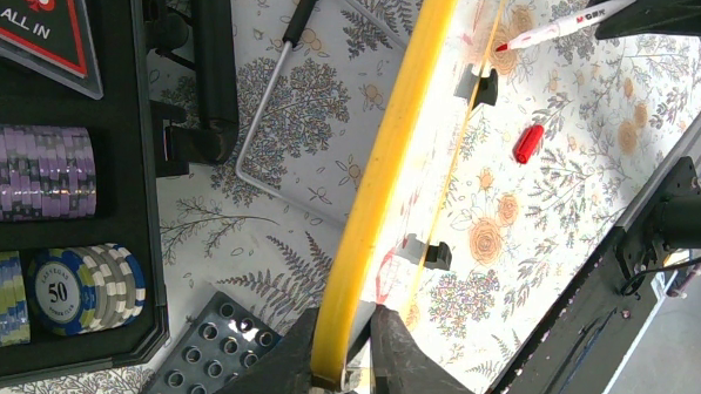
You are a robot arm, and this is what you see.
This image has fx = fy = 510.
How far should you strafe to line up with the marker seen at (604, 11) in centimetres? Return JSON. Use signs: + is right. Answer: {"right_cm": 13.7}
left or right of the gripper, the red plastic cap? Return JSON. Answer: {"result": "right"}
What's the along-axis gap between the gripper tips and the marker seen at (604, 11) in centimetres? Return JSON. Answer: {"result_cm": 20.1}
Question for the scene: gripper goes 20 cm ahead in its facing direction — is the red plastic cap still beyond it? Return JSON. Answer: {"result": true}
